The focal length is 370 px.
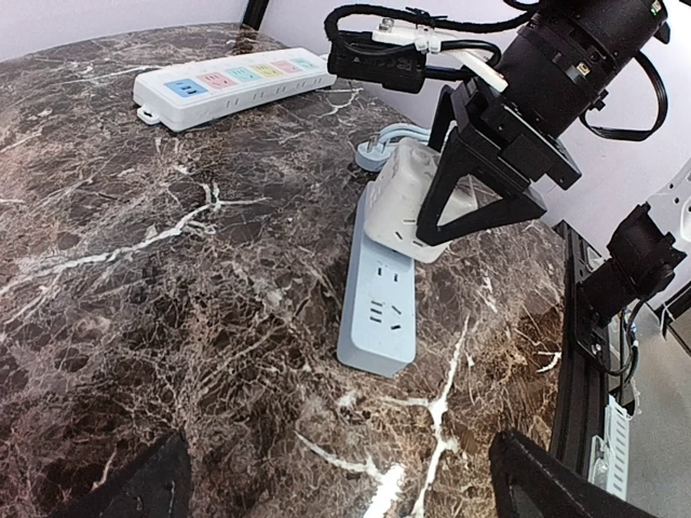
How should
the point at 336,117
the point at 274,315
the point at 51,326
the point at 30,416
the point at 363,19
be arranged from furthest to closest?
the point at 363,19
the point at 336,117
the point at 274,315
the point at 51,326
the point at 30,416

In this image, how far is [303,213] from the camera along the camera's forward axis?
30.4 cm

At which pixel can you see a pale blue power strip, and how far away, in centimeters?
(380, 308), 23.1 centimeters

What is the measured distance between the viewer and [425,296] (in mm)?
296

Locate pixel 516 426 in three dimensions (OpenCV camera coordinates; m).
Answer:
(0.139, 0.128, 0.243)

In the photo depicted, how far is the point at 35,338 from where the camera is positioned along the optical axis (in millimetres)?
153

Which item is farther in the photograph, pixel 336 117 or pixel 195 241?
pixel 336 117

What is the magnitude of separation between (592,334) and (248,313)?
374 mm

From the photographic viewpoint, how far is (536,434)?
0.245 meters

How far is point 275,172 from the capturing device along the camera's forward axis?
325 millimetres

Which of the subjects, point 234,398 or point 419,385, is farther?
point 419,385

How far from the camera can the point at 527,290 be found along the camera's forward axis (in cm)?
36.8

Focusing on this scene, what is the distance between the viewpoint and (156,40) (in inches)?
16.86

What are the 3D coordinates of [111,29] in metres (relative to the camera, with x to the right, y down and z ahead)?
(-0.343, -0.352, 0.416)

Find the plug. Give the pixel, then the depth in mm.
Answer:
[404, 205], 221 mm

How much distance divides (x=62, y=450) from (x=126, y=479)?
0.116 m

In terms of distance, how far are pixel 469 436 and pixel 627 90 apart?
570 millimetres

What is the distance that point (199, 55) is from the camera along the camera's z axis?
43.6 cm

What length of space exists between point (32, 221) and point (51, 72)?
0.245m
